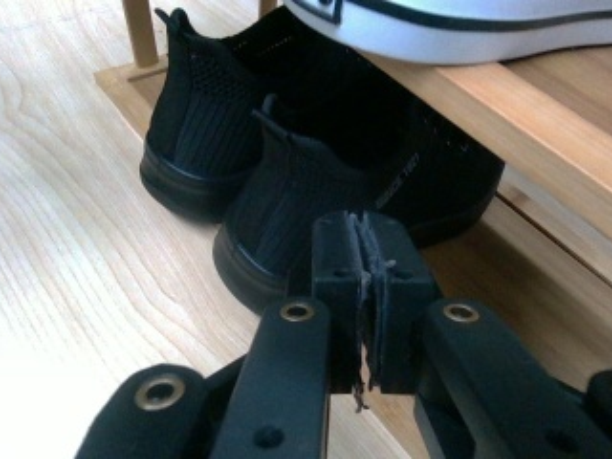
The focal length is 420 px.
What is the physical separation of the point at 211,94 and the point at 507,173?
0.266 m

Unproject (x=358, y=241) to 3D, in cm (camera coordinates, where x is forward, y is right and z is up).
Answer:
(9.8, 1.2, -0.3)

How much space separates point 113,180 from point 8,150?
0.083m

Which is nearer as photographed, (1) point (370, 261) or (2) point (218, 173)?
(1) point (370, 261)

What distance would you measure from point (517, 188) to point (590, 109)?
0.856 feet

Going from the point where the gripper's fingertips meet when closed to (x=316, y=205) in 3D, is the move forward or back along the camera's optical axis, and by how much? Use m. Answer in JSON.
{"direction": "forward", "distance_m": 0.087}

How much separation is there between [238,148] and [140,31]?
0.184m

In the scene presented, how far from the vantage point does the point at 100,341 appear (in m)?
0.240

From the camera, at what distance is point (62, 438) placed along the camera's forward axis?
0.686 ft

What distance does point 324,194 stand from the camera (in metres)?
0.195

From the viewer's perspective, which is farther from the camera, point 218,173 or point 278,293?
point 218,173

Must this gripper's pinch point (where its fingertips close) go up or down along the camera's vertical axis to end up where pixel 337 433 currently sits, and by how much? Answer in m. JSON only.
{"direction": "down", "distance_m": 0.106}

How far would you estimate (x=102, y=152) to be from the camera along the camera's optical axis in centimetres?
32.4

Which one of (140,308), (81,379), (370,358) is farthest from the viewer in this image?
(140,308)

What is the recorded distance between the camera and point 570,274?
31.2 cm

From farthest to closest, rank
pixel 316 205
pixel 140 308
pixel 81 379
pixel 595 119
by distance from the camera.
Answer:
pixel 140 308, pixel 81 379, pixel 316 205, pixel 595 119

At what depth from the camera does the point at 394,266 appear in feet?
0.269

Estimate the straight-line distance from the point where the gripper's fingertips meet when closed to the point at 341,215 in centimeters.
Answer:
1.3

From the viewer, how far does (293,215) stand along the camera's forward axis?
20.2cm

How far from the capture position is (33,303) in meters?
0.247

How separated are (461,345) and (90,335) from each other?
235 millimetres

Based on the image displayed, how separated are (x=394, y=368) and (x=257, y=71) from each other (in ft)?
0.781

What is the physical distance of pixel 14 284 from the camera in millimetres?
252

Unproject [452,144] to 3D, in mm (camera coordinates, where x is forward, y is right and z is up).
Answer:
(245, 87, 51)

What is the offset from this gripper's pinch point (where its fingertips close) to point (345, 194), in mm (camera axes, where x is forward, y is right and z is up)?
(87, 8, 23)

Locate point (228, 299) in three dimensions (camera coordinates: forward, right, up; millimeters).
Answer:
(266, -49, -44)

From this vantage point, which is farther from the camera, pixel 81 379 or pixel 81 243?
pixel 81 243
